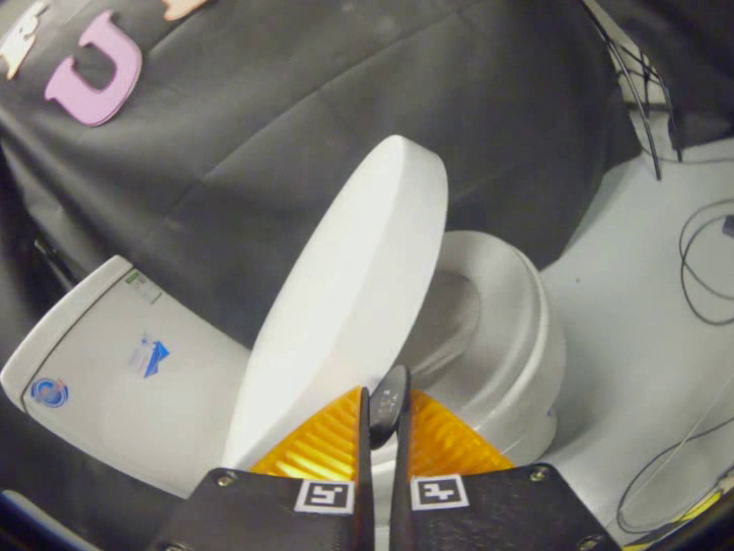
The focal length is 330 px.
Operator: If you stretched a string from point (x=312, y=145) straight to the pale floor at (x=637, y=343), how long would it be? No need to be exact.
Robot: ~31 in
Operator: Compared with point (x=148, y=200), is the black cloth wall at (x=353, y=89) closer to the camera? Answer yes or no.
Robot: Yes
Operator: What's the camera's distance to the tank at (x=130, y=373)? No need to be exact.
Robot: That's 13 in.
